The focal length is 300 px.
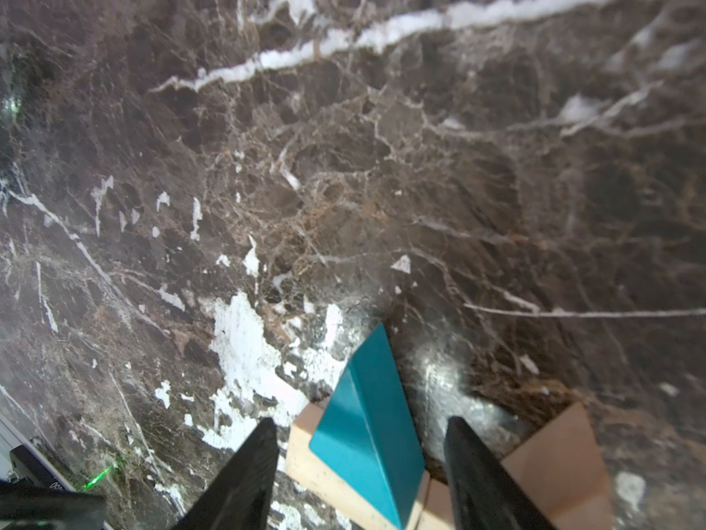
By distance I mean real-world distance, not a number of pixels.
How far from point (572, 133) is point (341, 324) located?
0.10 metres

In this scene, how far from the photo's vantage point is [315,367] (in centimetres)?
13.6

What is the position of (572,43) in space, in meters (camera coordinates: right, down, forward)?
(0.056, -0.053, 0.075)

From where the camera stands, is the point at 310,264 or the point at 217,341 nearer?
the point at 310,264

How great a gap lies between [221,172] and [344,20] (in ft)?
0.25

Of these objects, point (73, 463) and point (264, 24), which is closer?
point (264, 24)

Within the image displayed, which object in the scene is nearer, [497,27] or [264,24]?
[497,27]

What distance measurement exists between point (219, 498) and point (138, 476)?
25.5 centimetres

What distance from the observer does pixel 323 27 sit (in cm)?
10.1

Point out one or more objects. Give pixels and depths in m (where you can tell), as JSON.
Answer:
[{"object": "blue triangle", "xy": [370, 414], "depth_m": 0.093}, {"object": "light-wood triangle", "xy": [557, 453]}]

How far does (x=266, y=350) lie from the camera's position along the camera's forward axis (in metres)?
0.15

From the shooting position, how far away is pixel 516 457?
99mm

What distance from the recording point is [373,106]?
0.10m

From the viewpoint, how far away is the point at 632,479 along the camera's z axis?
0.293 feet

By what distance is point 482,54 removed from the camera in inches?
3.28

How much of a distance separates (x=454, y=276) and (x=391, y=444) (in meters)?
0.06

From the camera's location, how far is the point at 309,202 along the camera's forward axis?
0.12 metres

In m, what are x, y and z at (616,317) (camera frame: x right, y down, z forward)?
(0.075, 0.014, 0.083)
